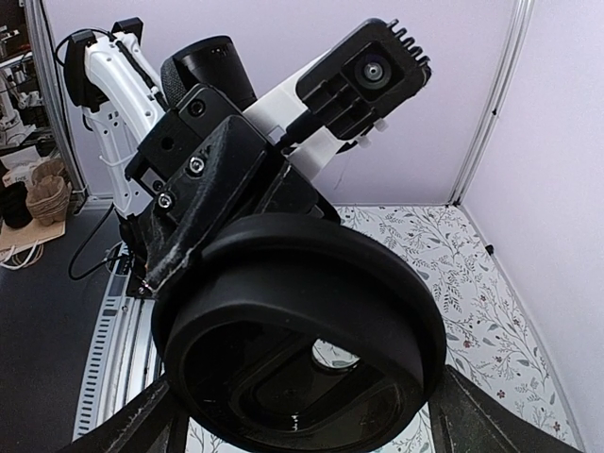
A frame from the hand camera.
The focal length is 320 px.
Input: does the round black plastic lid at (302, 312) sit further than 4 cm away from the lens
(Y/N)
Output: Y
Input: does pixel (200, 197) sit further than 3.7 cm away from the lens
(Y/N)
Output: Y
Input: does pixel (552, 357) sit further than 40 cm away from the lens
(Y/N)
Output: Y
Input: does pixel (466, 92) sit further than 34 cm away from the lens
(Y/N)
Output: Y
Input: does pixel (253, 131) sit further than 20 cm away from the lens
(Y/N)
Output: N
